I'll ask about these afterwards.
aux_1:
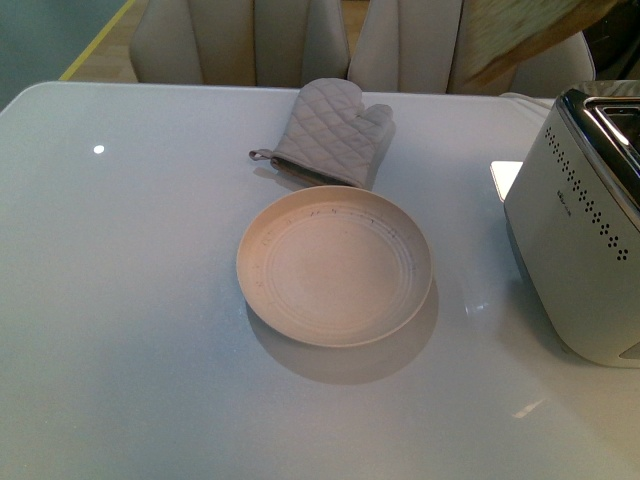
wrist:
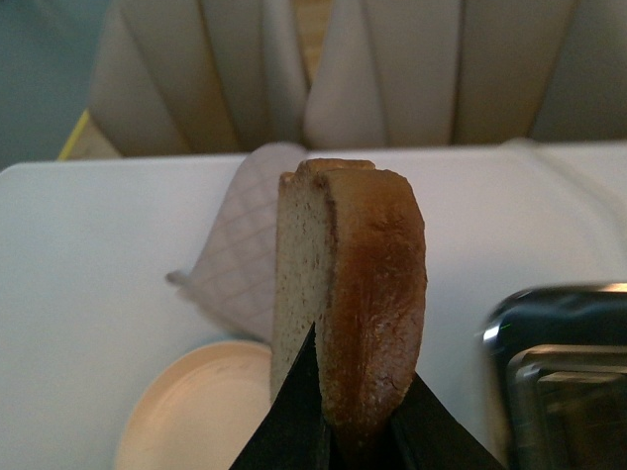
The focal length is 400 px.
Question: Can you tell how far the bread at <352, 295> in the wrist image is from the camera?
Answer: The z-distance from the camera to the bread at <352, 295> in the wrist image is 64 mm.

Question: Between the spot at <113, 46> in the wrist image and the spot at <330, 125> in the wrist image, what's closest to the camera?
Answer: Comparing the spot at <113, 46> in the wrist image and the spot at <330, 125> in the wrist image, the smaller distance from the camera belongs to the spot at <330, 125> in the wrist image.

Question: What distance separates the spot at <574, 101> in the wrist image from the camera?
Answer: The distance from the camera to the spot at <574, 101> in the wrist image is 581 mm.

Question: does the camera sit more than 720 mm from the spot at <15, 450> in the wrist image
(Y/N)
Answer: N

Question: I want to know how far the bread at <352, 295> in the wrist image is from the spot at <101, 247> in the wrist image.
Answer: distance from the bread at <352, 295> in the wrist image to the spot at <101, 247> in the wrist image is roughly 611 mm

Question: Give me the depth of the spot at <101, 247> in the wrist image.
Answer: The spot at <101, 247> in the wrist image sits 584 mm from the camera.

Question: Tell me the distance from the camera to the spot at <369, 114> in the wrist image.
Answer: The distance between the lens and the spot at <369, 114> in the wrist image is 645 mm.

